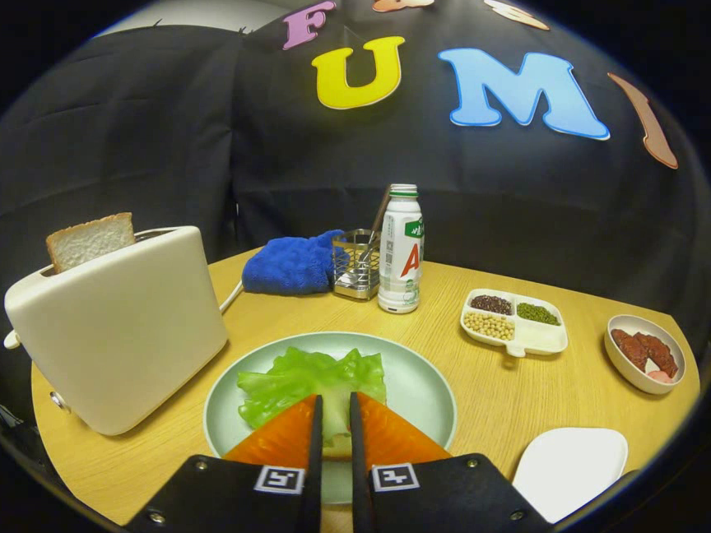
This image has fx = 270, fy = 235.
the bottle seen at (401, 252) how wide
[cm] 5.8 centimetres
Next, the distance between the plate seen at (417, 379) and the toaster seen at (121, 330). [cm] 27.3 centimetres
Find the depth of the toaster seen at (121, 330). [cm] 16.5 centimetres
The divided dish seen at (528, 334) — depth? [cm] 27.9 centimetres
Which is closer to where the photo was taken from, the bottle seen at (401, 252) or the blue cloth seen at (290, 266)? The bottle
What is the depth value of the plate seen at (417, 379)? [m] 0.241 metres
